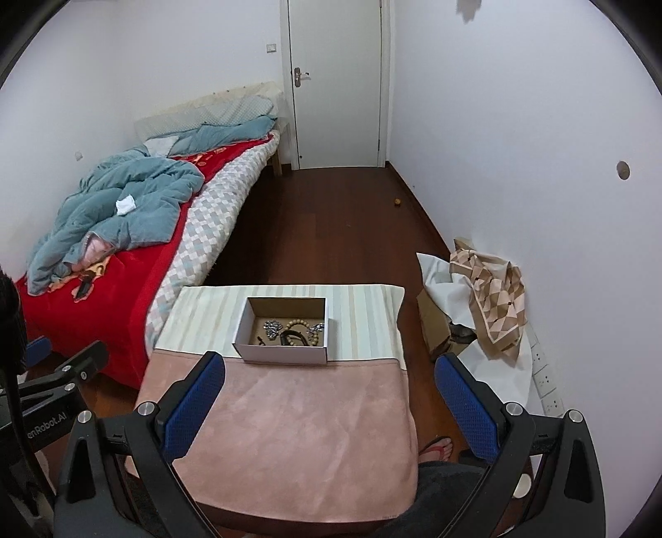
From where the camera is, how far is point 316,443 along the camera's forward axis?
1.258ft

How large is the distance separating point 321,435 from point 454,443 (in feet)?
2.051

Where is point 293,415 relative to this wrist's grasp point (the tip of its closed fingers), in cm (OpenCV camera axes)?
(-6.8, 21.2, 29.3)

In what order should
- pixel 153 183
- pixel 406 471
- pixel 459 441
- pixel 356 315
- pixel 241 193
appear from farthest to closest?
pixel 241 193, pixel 153 183, pixel 459 441, pixel 356 315, pixel 406 471

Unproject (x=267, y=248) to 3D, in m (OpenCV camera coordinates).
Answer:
(-0.372, -0.193, 1.484)

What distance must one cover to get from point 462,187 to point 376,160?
148.5 cm

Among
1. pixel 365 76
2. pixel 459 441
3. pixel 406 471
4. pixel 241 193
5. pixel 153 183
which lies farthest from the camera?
pixel 365 76

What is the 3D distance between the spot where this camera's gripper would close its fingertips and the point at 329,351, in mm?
406

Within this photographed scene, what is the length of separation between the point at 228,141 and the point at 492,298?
1.952 metres

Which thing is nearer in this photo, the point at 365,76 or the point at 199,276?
the point at 199,276

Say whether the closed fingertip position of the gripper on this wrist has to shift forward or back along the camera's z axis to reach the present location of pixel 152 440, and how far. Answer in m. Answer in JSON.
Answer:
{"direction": "back", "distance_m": 0.079}

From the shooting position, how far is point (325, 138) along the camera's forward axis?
7.098ft

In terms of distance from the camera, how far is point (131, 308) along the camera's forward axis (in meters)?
0.524

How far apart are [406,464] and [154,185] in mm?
1309

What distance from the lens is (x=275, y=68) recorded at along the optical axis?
5.204 feet

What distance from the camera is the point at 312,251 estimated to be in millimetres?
1457

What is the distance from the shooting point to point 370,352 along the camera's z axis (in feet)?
1.686

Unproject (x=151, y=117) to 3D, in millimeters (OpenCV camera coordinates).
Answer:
(-1742, -1593, 1643)

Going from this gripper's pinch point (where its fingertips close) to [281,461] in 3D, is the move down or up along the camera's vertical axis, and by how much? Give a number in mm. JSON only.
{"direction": "down", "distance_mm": 278}

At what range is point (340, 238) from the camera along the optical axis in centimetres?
153.9

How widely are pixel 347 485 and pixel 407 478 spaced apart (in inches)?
4.11

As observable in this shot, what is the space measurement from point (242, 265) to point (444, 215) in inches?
46.75

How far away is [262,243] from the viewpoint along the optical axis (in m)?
1.521

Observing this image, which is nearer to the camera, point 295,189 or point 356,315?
point 356,315

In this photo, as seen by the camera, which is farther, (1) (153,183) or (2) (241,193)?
(2) (241,193)

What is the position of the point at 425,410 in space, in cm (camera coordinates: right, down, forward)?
(35.1, 47.7, 80.4)

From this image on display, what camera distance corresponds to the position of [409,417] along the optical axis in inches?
16.94
